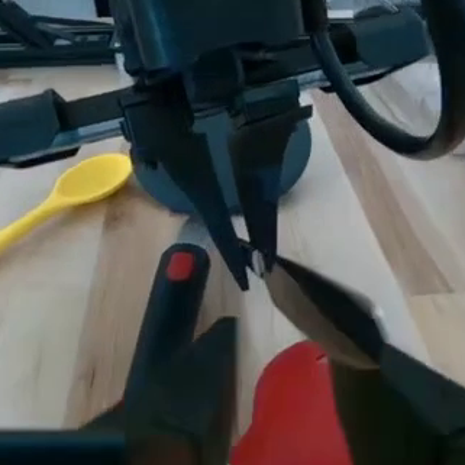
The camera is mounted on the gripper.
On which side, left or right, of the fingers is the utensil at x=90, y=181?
Left

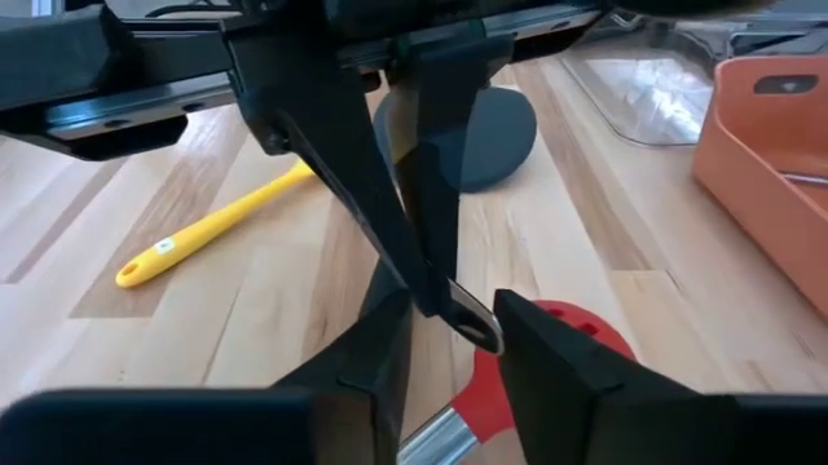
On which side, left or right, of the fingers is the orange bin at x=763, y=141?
Right

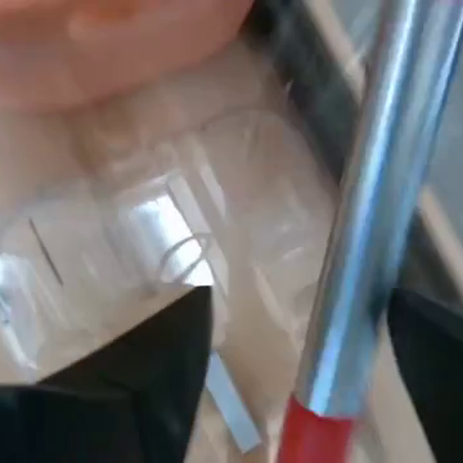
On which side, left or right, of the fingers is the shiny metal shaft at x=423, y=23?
Right

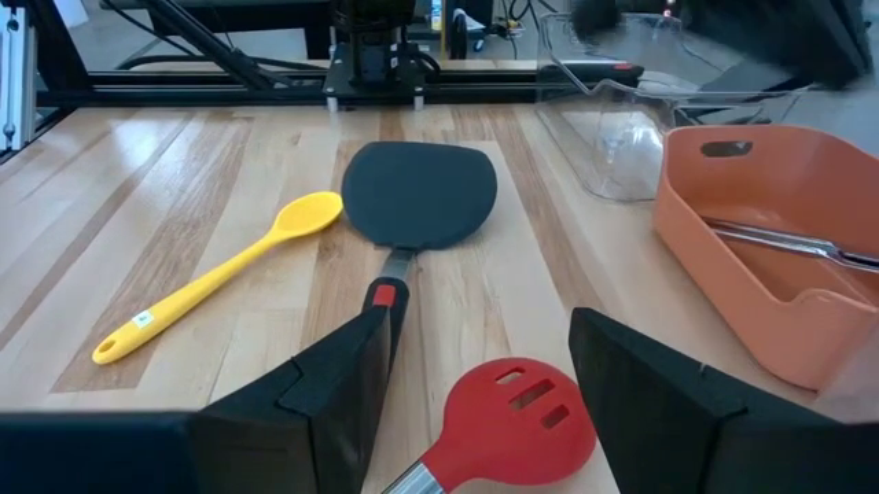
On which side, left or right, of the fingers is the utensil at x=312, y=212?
Left

